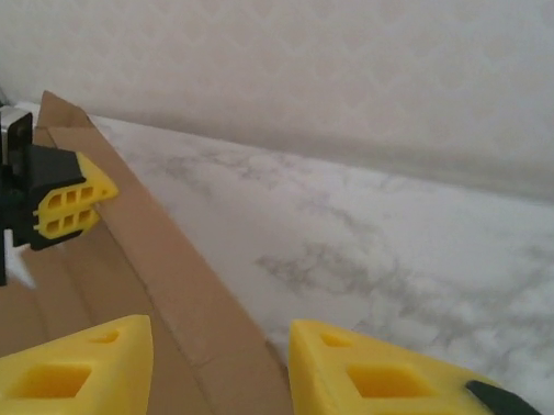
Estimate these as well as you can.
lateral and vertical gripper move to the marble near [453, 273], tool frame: Right 21.8 cm / down 18.3 cm
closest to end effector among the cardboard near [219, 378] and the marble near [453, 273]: The cardboard
